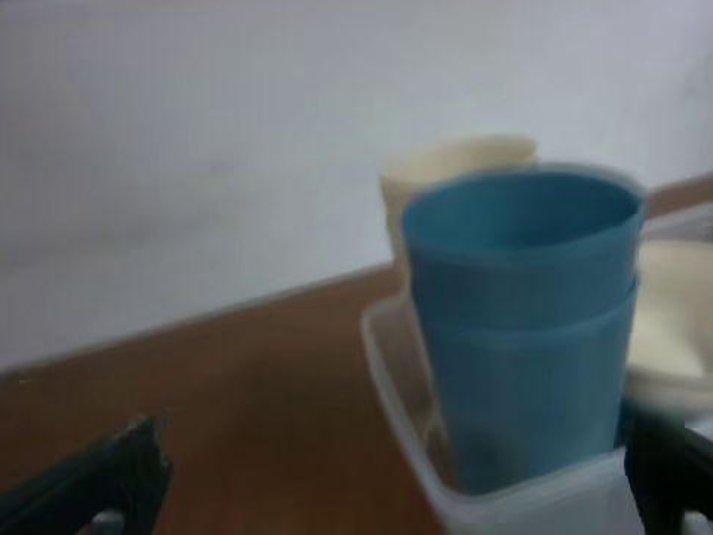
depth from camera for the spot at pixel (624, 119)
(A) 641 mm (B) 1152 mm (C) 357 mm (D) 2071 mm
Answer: (A) 641 mm
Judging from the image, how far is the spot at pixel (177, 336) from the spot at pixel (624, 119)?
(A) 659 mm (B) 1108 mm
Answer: (A) 659 mm
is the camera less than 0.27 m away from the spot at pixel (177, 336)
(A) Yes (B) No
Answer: (B) No
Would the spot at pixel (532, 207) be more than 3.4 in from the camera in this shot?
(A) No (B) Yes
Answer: (B) Yes
